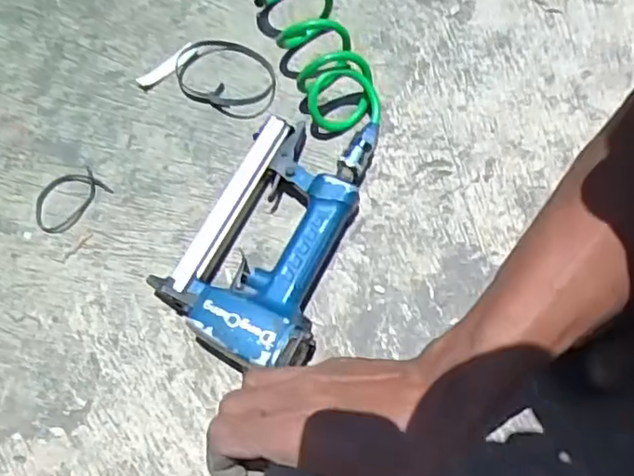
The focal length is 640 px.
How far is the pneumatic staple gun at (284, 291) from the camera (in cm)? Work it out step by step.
Endpoints: (302, 122), (227, 362)
Real span ~ 21.2 cm
Span in pixels = sqrt((302 - 227)**2 + (362 - 122)**2) = 251 px
Distance from the camera = focal length * real span / span in pixels = 640 * 21.2 / 251 = 54.1 cm
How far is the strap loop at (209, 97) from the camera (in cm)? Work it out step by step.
Endpoints: (156, 67), (272, 103)
Real span ~ 11.5 cm
Span in pixels = sqrt((272 - 156)**2 + (103 - 67)**2) = 121 px
Distance from the camera = focal length * real span / span in pixels = 640 * 11.5 / 121 = 60.8 cm
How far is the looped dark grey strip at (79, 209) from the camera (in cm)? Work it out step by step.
Endpoints: (40, 228), (100, 180)
Real span ~ 6.9 cm
Span in pixels = sqrt((100 - 40)**2 + (228 - 180)**2) = 77 px
Distance from the camera = focal length * real span / span in pixels = 640 * 6.9 / 77 = 57.4 cm
